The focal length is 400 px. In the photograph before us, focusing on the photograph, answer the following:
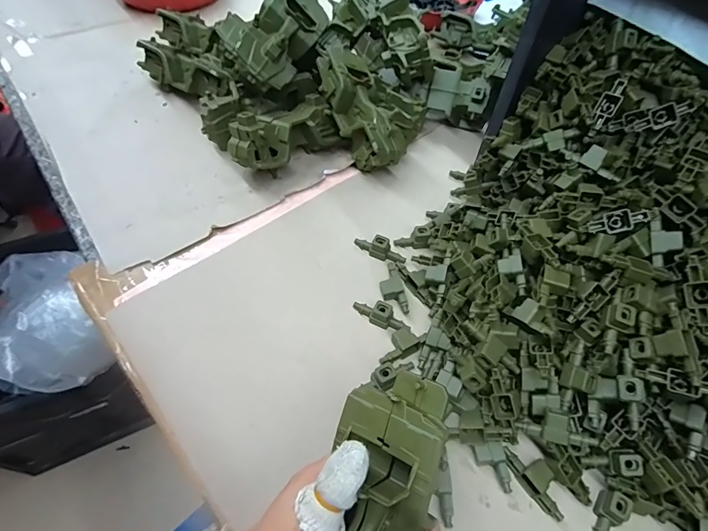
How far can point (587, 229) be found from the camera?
0.379m

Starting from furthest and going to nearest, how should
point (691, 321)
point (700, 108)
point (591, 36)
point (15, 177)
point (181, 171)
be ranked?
point (15, 177) > point (181, 171) > point (591, 36) > point (700, 108) > point (691, 321)

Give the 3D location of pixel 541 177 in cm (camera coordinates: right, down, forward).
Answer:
(22.3, -10.5, 45.9)

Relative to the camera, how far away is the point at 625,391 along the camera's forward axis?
0.327 m

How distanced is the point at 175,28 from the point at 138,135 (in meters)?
0.251

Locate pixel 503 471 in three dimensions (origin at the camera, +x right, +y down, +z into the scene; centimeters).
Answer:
(13.3, 18.2, 34.5)

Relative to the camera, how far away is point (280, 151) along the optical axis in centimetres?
54.7

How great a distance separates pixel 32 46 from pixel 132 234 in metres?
0.575

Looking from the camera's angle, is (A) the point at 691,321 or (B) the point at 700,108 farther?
(B) the point at 700,108

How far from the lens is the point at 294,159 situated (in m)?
0.615

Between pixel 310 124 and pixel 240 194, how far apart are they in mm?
137

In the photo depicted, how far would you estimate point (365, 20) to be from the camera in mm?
675

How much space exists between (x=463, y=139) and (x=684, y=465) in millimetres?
504

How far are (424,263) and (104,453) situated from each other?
106.9 centimetres

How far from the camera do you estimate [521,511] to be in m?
0.342

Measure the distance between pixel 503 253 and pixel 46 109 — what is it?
760 mm

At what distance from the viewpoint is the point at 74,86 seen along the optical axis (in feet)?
2.439

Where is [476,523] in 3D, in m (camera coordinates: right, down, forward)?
(0.105, 0.220, 0.335)

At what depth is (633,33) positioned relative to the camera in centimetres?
39.7

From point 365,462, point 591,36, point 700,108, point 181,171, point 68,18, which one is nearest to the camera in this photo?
point 365,462

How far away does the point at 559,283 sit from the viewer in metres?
0.364

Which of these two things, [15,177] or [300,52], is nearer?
[300,52]

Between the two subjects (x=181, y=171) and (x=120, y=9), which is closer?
(x=181, y=171)
